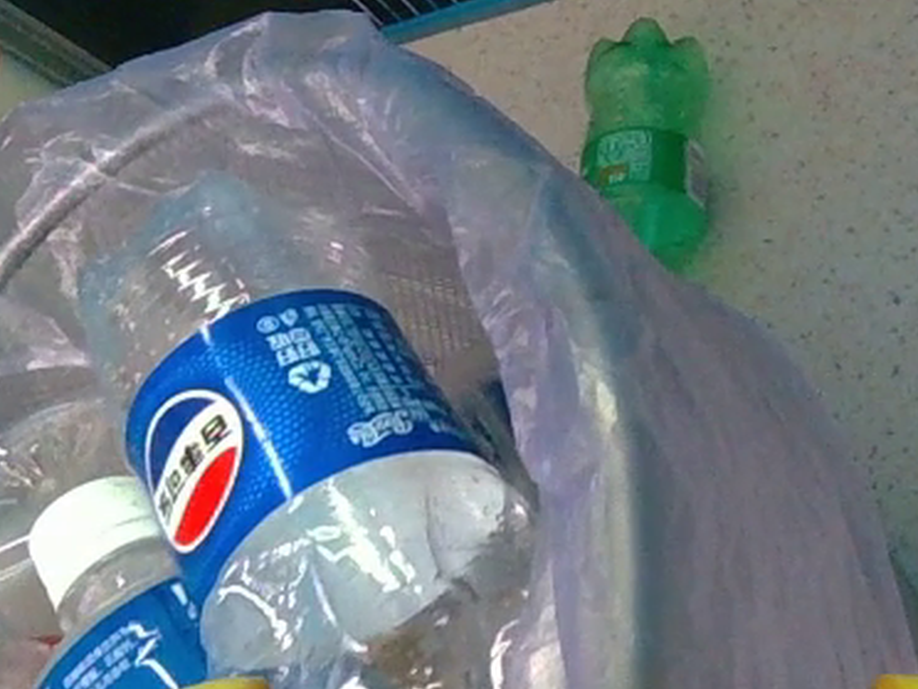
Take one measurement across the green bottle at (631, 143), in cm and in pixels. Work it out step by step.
Actual size ≈ 5.3 cm
Endpoints: (586, 143), (699, 143)
Size in pixels = 699 - 586 = 113 px
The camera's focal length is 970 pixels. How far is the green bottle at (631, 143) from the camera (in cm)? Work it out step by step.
Depth = focal length * actual size / size in pixels = 970 * 5.3 / 113 = 45.5 cm
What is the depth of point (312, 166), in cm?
23.2
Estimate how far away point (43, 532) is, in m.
0.215
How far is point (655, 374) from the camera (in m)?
0.127
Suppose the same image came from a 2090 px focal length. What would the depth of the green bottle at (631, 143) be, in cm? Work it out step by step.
Depth = focal length * actual size / size in pixels = 2090 * 5.3 / 113 = 98.0 cm
